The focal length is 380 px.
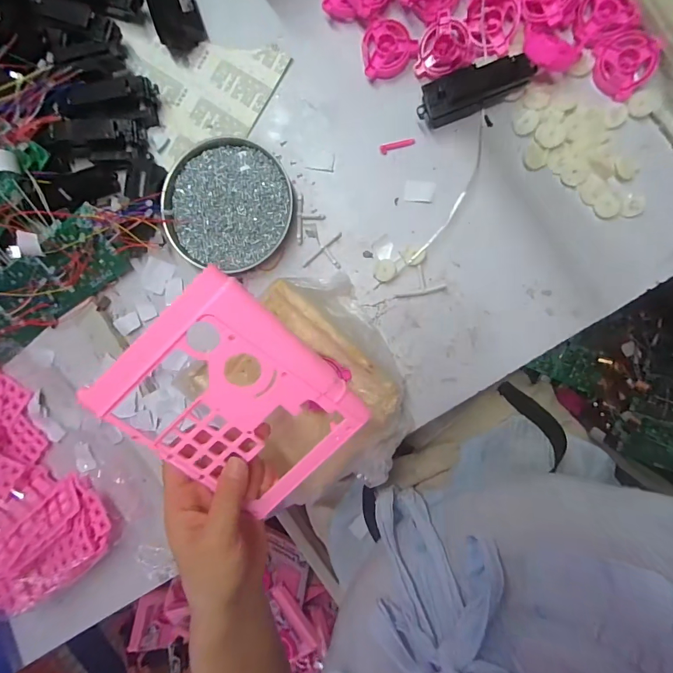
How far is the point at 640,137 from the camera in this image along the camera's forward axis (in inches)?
14.23

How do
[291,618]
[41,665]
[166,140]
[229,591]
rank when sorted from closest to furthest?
1. [229,591]
2. [166,140]
3. [291,618]
4. [41,665]

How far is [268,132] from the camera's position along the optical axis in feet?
1.34

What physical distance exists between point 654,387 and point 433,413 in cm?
49.3

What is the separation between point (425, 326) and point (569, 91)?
0.26 metres

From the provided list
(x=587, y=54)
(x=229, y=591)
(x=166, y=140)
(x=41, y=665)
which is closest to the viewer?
(x=229, y=591)

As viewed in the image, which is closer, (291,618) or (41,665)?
(291,618)

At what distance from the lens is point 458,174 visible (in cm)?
38.5

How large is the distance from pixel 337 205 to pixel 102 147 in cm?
26.4

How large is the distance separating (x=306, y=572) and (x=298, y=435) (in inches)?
20.28

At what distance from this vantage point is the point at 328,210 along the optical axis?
1.332 ft

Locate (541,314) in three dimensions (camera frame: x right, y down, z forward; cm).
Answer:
(20.2, -2.2, 37.8)

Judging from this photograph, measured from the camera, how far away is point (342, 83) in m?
0.40

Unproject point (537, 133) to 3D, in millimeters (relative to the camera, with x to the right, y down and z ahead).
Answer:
(195, -197, 370)

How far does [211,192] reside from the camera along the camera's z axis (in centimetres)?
40.1

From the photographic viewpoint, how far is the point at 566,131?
14.23 inches

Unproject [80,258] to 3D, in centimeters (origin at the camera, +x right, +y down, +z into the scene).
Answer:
(-27.3, -8.3, 40.8)

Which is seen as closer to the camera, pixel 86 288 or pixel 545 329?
pixel 545 329

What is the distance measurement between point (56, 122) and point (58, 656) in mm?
1203

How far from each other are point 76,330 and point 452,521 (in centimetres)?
44.0

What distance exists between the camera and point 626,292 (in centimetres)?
36.7

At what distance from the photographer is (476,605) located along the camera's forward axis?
0.742 feet

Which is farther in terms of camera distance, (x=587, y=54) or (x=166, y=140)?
(x=166, y=140)
